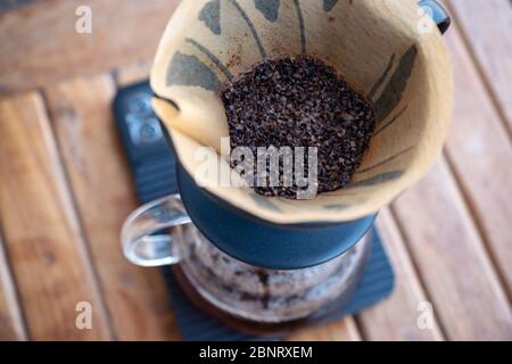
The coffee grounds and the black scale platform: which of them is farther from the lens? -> the black scale platform
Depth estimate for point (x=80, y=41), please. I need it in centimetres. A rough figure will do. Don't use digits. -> fifty-nine centimetres
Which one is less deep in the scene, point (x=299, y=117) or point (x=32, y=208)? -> point (x=299, y=117)
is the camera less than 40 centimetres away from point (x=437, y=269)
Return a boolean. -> false
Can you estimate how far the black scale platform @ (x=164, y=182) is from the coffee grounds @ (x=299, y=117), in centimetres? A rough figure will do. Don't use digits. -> nineteen centimetres
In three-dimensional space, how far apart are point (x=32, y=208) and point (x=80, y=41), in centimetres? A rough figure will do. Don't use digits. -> eleven centimetres
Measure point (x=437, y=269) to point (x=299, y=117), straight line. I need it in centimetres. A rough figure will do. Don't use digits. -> twenty-one centimetres
